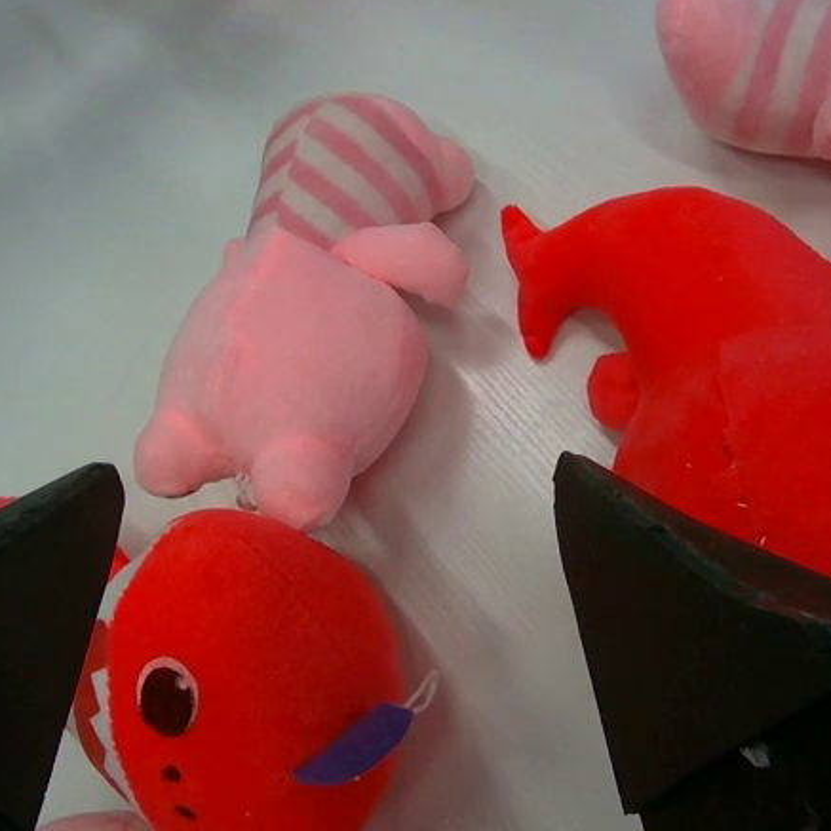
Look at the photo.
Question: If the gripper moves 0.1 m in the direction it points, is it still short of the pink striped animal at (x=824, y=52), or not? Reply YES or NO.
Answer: YES.

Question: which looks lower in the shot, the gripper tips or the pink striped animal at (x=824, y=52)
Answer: The gripper tips.

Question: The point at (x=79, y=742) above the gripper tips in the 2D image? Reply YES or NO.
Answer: NO.

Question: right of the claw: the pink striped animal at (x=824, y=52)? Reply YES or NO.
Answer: YES.

